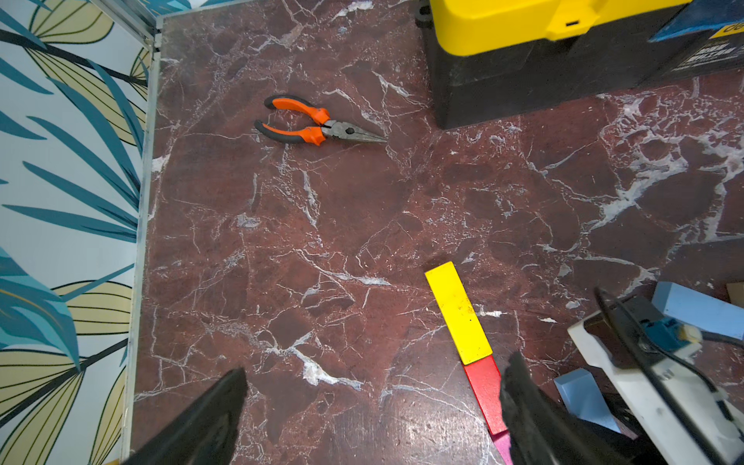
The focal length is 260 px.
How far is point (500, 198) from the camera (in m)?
0.281
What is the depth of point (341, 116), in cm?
32.0
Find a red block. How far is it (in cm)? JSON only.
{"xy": [484, 376], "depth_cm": 24.7}
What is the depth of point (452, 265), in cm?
26.6
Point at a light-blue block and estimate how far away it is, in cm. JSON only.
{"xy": [680, 302], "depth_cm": 23.3}
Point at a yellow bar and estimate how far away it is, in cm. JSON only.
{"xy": [461, 318], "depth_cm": 25.7}
